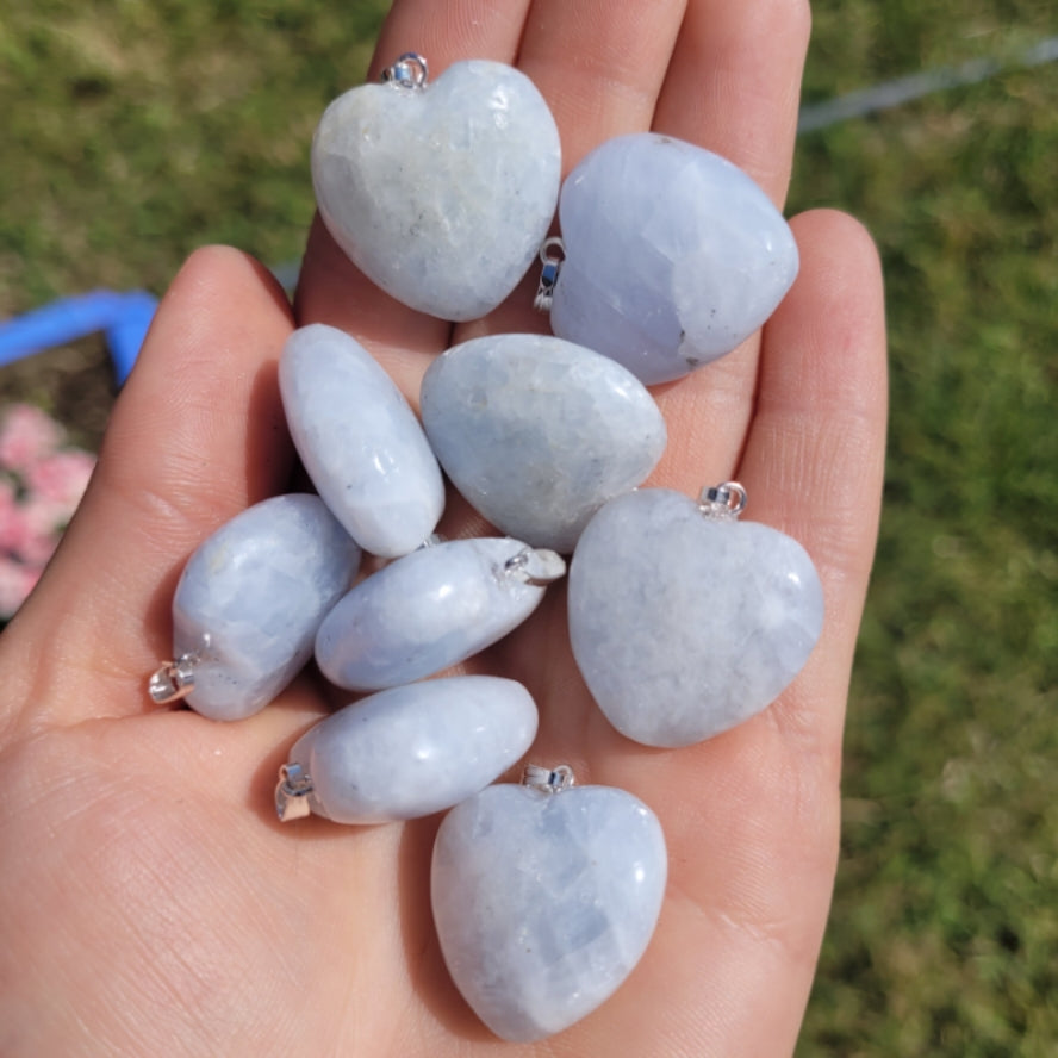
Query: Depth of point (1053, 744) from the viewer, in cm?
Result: 21.0 cm.
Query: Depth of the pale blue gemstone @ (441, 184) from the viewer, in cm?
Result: 16.5 cm.
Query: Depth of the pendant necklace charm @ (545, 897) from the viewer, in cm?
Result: 15.2 cm.
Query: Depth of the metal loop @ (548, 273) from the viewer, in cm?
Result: 17.1 cm.
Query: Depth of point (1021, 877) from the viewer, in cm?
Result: 20.5 cm.
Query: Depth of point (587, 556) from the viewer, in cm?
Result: 16.2 cm.
